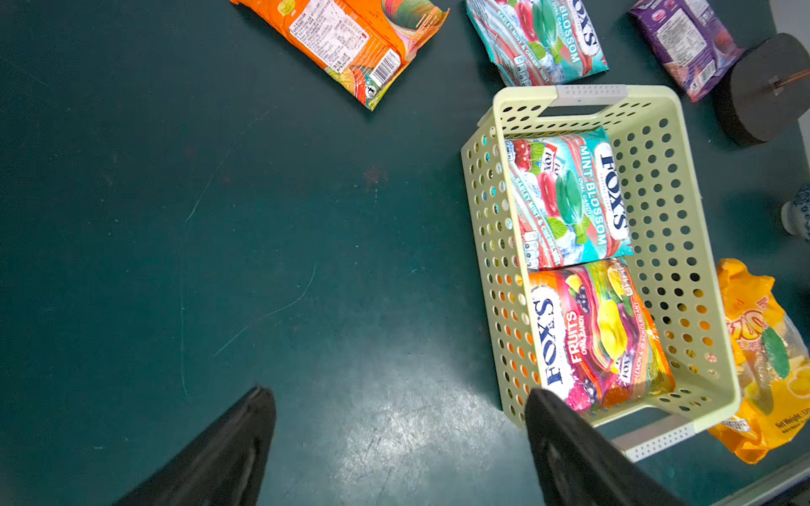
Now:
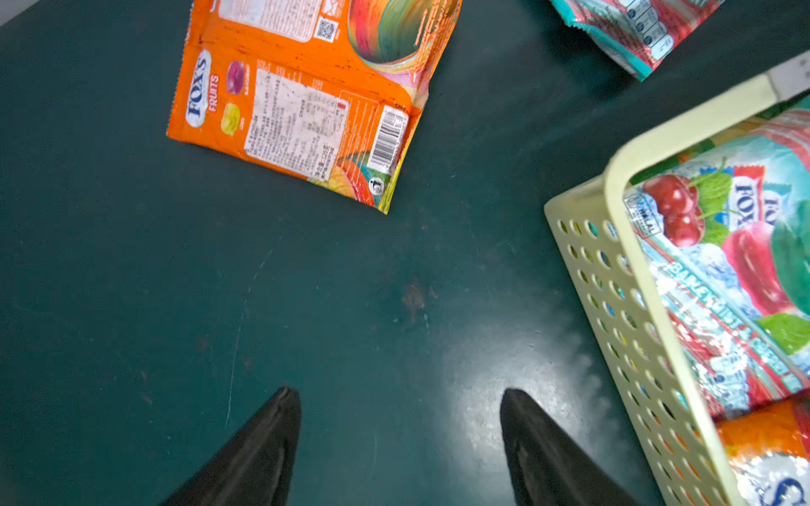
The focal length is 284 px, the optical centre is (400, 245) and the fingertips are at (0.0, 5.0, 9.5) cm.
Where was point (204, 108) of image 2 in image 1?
out of view
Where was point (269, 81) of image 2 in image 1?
out of view
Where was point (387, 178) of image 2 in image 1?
[379, 90]
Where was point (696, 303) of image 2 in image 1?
[522, 200]
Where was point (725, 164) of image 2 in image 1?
[543, 141]
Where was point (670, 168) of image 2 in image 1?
[522, 138]
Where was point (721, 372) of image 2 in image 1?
[528, 242]
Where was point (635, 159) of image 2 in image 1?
[507, 95]
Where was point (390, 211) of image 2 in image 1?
[374, 110]
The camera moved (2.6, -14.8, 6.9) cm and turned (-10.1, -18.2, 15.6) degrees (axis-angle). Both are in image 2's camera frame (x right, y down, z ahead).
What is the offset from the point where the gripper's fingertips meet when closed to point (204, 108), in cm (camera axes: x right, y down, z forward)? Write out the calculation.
Match in image 1: out of view, so can't triangulate
Depth by eye ≈ 18.1 cm
Right of the camera ≈ -12.5 cm
Down from the camera ≈ -8.2 cm
Offset = (right, down, depth) - fingertips = (-12.5, -8.2, 18.1) - (0.0, 5.0, 9.5) = (-12.5, -13.2, 8.6) cm
Between the fingers? no
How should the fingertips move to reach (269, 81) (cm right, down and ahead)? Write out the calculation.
Match in image 1: out of view, so can't triangulate
Depth by eye ≈ 17.3 cm
Right of the camera ≈ -8.0 cm
Down from the camera ≈ -9.3 cm
Offset = (right, down, depth) - fingertips = (-8.0, -9.3, 17.3) - (0.0, 5.0, 9.5) = (-8.0, -14.3, 7.8) cm
Between the fingers? no
